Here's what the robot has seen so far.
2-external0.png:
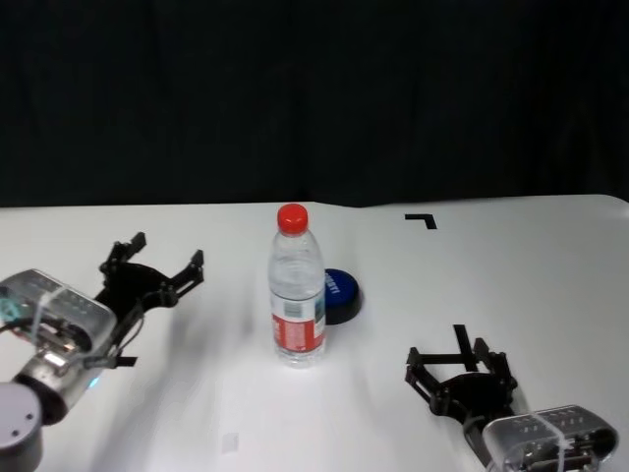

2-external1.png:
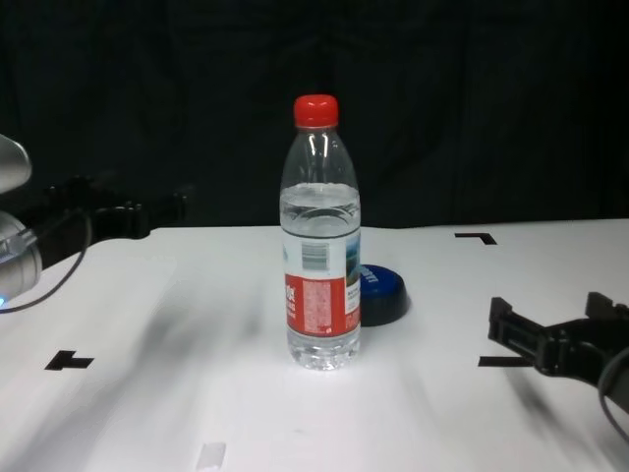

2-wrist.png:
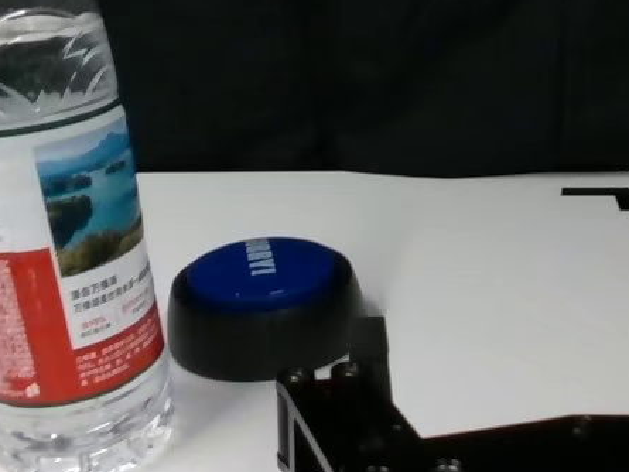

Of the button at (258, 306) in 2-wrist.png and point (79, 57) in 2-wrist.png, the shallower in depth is point (79, 57) in 2-wrist.png.
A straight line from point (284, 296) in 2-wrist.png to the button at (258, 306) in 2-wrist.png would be 11 millimetres long.
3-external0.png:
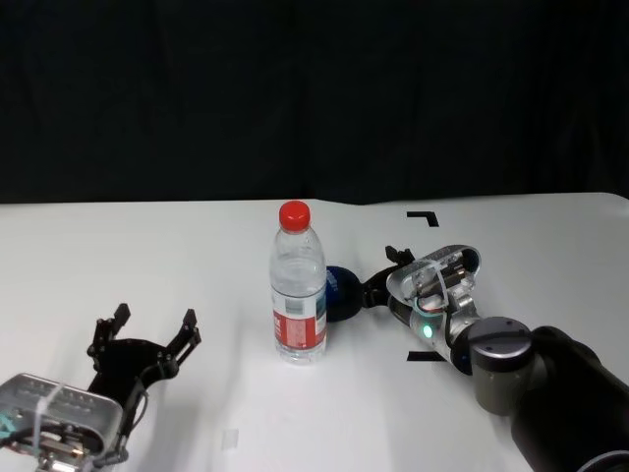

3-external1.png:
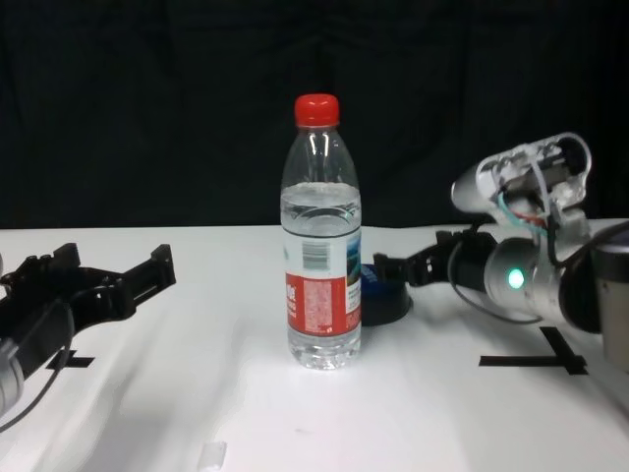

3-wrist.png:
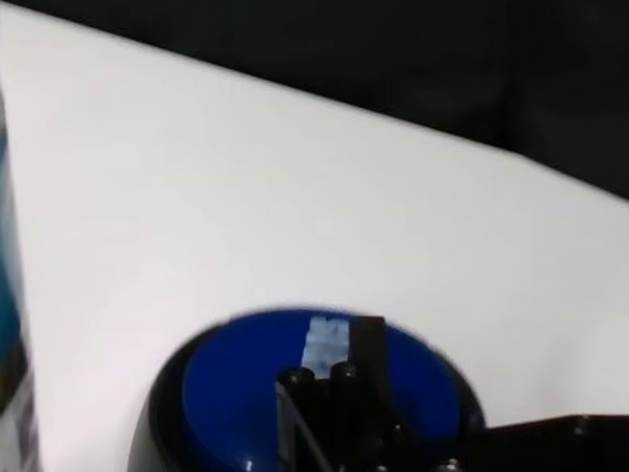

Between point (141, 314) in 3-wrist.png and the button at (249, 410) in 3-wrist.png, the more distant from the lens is point (141, 314) in 3-wrist.png.
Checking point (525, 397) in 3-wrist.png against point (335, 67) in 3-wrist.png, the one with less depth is point (525, 397) in 3-wrist.png.
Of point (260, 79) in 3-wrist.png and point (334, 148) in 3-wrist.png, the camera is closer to point (334, 148) in 3-wrist.png.
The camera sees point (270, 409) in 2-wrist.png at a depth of 328 millimetres.
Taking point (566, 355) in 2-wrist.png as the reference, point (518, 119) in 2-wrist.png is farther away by 203 millimetres.
